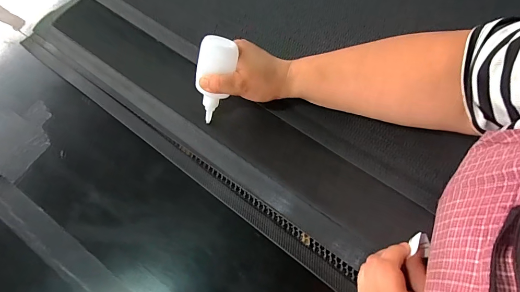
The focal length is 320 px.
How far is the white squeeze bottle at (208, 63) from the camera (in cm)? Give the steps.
Opposite edges: (223, 37), (206, 123)
Physical span ≈ 11.4 cm
Apparent span = √((223 − 206)² + (123 − 37)²) = 88 px
Depth = focal length × physical span ÷ apparent span = 320 × 11.4 ÷ 88 = 41.5 cm
